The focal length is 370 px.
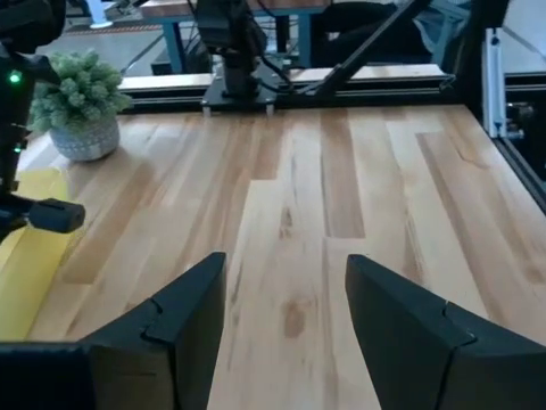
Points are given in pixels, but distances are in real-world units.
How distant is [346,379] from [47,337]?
243 mm

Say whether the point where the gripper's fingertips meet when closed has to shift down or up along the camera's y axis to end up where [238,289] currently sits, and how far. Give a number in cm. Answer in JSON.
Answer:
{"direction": "down", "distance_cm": 5.5}

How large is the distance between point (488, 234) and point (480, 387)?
0.354 metres

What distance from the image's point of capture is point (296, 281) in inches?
12.96

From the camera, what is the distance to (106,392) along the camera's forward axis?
1.39 inches

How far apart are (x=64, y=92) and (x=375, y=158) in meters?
0.403

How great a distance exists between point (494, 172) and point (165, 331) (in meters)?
0.471

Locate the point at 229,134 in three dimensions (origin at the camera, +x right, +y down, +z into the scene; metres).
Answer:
(-0.066, -0.105, 0.553)

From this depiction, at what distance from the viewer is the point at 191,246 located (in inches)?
14.65

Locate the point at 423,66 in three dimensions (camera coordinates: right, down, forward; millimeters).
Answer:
(276, -253, 684)

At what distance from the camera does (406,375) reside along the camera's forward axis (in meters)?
0.074

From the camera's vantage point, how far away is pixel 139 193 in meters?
0.450

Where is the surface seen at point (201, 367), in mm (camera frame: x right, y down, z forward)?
(-15, 33, 75)

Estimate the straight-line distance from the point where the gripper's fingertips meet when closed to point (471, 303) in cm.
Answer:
25.3

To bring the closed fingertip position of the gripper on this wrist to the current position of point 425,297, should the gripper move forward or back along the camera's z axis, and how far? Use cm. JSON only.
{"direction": "back", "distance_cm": 3.2}

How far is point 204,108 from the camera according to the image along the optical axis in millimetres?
608

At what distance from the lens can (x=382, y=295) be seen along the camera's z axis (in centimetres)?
8.3

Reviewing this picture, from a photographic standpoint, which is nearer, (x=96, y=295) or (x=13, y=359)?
(x=13, y=359)

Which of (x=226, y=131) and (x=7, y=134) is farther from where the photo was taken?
(x=226, y=131)

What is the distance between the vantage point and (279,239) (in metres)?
0.372

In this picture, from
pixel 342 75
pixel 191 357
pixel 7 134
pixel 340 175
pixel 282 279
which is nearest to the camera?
pixel 191 357

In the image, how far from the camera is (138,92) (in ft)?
2.221

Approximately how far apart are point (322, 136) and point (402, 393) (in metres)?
0.478

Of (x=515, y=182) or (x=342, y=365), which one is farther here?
(x=515, y=182)

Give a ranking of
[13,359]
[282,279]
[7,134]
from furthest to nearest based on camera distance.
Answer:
[282,279] > [7,134] > [13,359]

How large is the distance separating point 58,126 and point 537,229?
558mm

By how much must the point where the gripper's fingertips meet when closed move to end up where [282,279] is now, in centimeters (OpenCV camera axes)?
(0.2, 4.7, 22.3)
